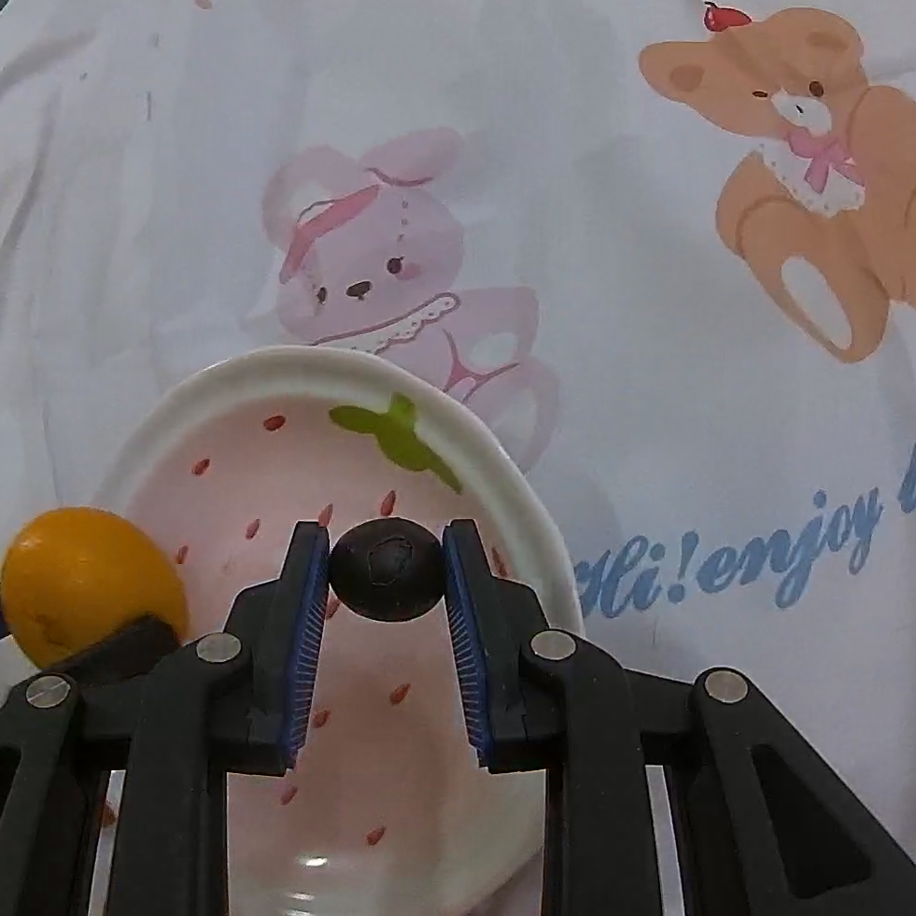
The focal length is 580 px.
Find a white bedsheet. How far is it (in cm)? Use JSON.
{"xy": [596, 53], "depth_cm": 17.2}
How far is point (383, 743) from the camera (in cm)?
15.4
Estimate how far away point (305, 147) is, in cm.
23.2
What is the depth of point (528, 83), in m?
0.183
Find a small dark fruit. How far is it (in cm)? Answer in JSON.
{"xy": [387, 569], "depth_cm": 11.6}
